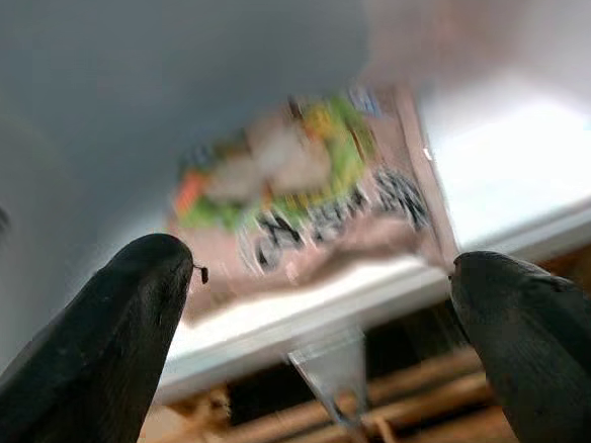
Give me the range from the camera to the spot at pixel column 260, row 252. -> Approx. 19.4 cm
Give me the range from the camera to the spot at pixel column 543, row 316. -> Approx. 6.8 cm
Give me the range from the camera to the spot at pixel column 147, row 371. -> Approx. 7.6 cm
